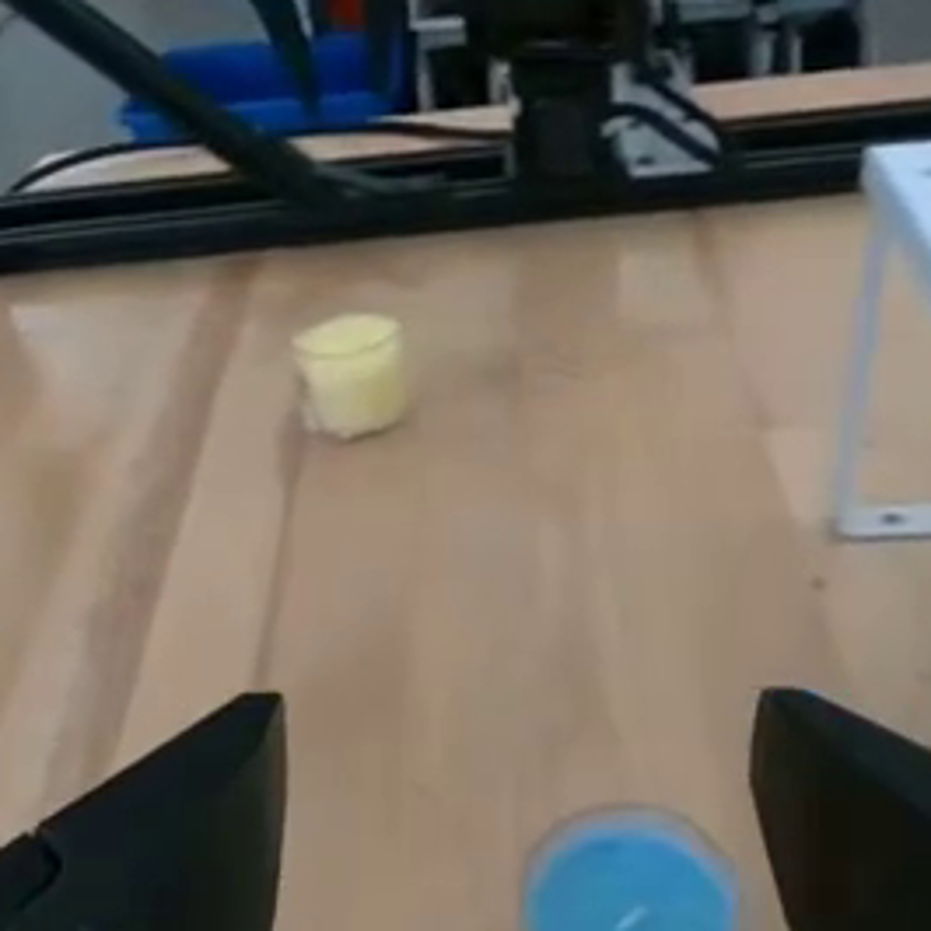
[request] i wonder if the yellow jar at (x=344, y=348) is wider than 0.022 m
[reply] yes
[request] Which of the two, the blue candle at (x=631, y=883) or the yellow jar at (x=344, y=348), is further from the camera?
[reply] the yellow jar
